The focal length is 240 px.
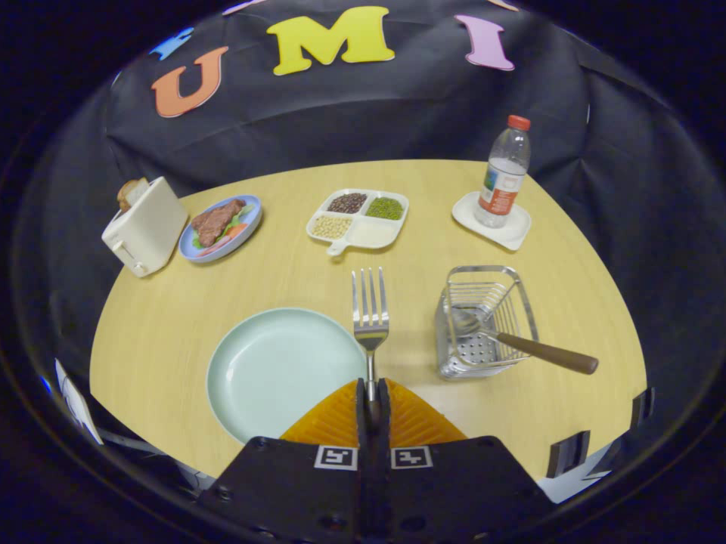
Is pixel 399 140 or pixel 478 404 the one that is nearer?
pixel 478 404

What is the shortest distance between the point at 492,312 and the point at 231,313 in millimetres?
353

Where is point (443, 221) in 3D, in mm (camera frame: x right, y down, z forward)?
(139, -103, 401)

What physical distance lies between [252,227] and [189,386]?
1.082 ft

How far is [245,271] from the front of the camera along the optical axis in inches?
14.63

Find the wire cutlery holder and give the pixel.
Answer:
(486, 321)

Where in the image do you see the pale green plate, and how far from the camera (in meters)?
[267,370], 0.245 meters

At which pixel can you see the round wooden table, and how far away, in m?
(418, 257), 0.352 m

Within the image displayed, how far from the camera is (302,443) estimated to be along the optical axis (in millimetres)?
62

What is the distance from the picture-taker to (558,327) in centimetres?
23.6

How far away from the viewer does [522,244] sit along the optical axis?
0.35 m

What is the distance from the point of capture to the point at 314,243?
39.7 cm

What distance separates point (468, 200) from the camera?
41.7 centimetres

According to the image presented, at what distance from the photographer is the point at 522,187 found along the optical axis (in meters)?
0.46

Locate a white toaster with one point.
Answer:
[146,225]

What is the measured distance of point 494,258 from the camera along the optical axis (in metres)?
0.33

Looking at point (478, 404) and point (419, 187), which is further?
point (419, 187)

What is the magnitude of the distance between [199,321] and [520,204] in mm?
649

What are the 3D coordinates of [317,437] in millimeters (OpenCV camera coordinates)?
(-20, 74, 72)

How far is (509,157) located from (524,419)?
0.39m

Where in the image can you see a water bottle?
(503, 175)

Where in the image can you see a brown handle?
(547, 353)

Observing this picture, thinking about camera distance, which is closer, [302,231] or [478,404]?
[478,404]
